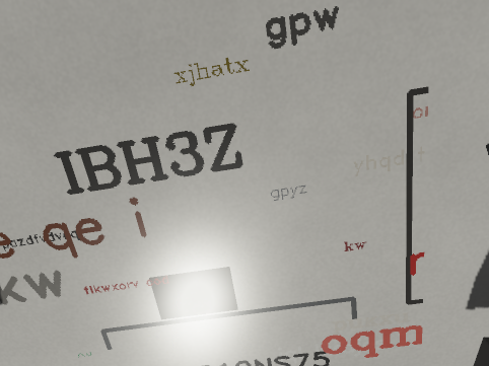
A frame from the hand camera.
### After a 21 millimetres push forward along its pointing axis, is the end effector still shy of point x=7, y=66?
No.

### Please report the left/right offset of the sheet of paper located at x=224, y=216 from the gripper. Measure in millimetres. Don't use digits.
Left: one millimetre.

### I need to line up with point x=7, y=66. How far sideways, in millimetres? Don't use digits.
Left: thirty-nine millimetres.

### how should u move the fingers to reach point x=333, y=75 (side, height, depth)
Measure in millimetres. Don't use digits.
Right: eighteen millimetres, then up: fifty-two millimetres, then forward: ten millimetres.

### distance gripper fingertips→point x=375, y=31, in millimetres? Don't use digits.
Sixty-five millimetres.

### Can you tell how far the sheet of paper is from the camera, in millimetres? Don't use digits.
Ninety-three millimetres.

